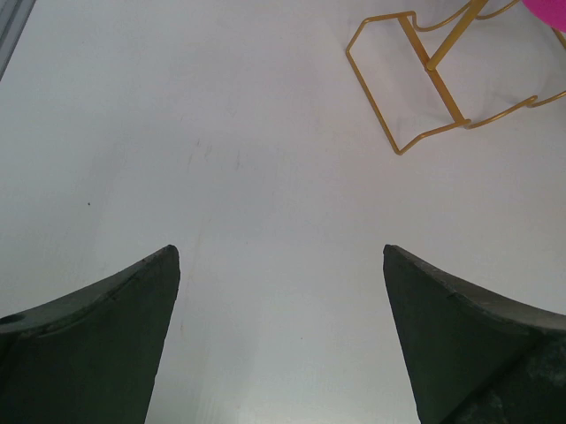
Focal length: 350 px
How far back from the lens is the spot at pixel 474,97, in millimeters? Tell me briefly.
The depth of the spot at pixel 474,97 is 441 mm.
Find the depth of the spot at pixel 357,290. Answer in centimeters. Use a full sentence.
The spot at pixel 357,290 lies at roughly 34.4 cm from the camera.
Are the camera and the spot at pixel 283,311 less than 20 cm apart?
no
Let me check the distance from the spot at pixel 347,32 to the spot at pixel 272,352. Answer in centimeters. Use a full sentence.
Measured point to point, the spot at pixel 347,32 and the spot at pixel 272,352 are 38.9 cm apart.
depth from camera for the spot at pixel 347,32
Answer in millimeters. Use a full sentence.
The distance from the camera to the spot at pixel 347,32 is 436 mm.
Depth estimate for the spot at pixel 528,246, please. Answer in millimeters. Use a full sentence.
The spot at pixel 528,246 lies at roughly 392 mm from the camera.
